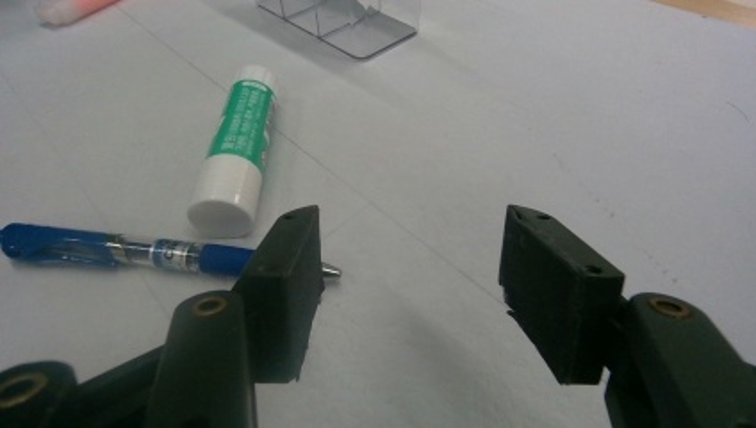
[request] Tell me the width of the glue stick at (229, 182) in the real world. Answer in centimeters. Answer in a sentence.
[reply] I'd estimate 2.3 centimeters.
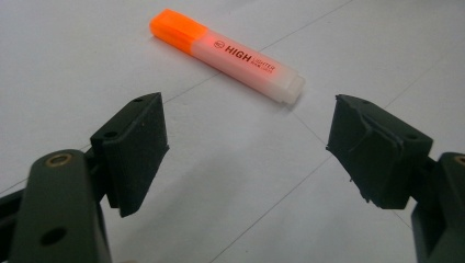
[request] Tell me the width of the orange-capped highlighter in the real world. Answer in centimeters. Answer in a sentence.
[reply] I'd estimate 2.1 centimeters.
